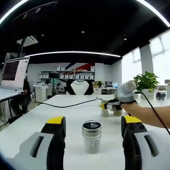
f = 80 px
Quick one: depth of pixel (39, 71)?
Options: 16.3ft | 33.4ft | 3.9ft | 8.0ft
16.3ft
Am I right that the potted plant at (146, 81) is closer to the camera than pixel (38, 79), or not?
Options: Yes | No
Yes
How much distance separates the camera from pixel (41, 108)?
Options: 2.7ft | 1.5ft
1.5ft
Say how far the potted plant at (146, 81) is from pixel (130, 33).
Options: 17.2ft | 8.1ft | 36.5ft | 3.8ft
8.1ft
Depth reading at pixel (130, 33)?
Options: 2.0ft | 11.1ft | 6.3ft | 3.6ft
6.3ft
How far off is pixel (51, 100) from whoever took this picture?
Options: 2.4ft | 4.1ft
2.4ft
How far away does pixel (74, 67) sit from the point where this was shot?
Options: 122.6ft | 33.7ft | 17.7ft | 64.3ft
17.7ft
